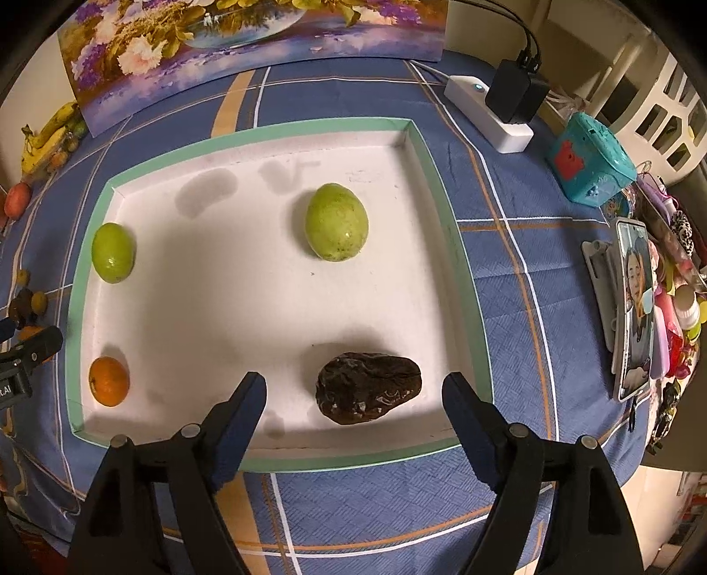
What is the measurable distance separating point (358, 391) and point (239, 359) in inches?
3.12

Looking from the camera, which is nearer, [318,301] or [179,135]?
[318,301]

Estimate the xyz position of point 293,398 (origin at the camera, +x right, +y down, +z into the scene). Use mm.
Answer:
(-35, 56, 151)

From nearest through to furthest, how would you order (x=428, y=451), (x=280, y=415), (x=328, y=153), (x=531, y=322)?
(x=428, y=451) → (x=280, y=415) → (x=531, y=322) → (x=328, y=153)

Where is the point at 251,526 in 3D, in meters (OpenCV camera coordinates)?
(-0.066, 0.145, 0.123)

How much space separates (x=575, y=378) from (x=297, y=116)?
0.341 meters

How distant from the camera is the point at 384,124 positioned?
0.186 metres

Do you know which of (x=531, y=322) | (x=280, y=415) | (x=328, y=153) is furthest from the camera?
(x=328, y=153)

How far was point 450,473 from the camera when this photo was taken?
0.457 ft

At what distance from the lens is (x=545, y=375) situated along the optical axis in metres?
0.158

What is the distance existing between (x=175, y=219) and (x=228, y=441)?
0.191 meters

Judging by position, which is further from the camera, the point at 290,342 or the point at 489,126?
the point at 489,126

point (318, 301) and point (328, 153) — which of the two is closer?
point (318, 301)

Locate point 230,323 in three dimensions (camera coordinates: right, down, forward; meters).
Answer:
(-0.078, 0.013, 0.161)

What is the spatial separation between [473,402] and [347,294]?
105 mm

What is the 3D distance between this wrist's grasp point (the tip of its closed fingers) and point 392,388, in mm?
20

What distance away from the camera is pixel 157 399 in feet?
0.471

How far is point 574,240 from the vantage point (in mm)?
195

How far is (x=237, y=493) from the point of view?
0.131 meters

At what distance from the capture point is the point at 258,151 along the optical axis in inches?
7.63

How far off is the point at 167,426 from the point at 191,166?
21.2cm

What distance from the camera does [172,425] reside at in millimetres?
140

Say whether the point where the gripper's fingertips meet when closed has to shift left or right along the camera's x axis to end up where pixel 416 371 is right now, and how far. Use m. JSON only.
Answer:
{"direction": "right", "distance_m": 0.034}

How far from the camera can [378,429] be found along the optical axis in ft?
0.484

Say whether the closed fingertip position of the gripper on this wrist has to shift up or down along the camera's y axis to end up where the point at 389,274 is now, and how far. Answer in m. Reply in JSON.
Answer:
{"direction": "up", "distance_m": 0.056}

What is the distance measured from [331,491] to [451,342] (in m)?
0.120

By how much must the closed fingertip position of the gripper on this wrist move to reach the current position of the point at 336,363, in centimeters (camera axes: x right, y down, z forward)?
(-0.9, -0.6, 0.6)
